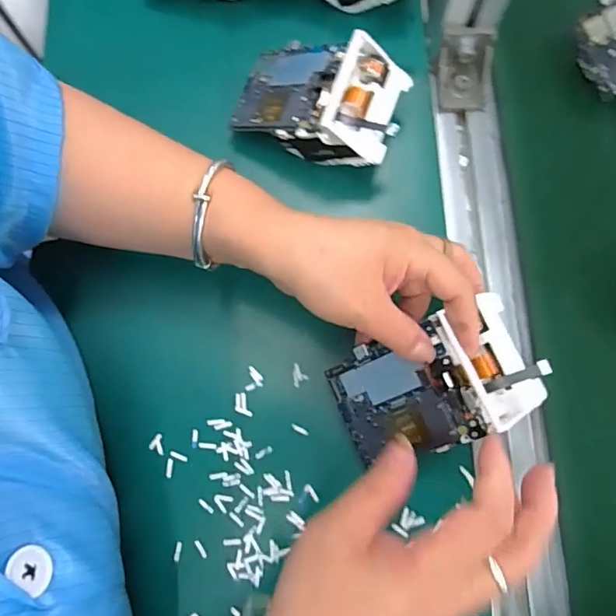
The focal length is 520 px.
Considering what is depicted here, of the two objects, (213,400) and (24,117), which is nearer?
(24,117)

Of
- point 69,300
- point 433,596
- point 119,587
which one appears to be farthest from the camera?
point 69,300

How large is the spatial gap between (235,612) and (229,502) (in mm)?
64

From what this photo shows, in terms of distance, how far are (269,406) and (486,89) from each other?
0.920 feet

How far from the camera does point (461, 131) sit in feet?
1.32

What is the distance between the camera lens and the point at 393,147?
416 mm

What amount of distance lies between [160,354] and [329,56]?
236 mm

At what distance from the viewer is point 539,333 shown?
38.1 centimetres

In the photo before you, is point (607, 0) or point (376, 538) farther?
point (607, 0)

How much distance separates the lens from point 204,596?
1.076 ft

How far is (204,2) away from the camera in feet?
2.44

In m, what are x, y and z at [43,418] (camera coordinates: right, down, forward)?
(-0.117, 0.049, 0.232)

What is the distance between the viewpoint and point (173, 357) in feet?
1.20

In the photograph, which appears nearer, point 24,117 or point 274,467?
point 24,117

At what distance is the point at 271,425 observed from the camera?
13.75 inches

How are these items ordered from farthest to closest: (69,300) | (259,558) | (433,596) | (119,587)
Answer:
(69,300), (259,558), (119,587), (433,596)

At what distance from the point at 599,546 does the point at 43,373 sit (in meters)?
0.36

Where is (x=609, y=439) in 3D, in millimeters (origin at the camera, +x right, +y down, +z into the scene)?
(207, 91, 361)

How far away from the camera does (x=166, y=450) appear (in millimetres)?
348

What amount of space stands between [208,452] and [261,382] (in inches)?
2.26

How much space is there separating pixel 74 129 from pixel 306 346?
0.19 m

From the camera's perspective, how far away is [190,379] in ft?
1.18

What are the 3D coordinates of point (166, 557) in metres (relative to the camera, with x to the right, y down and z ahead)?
(-0.090, 0.159, 0.333)
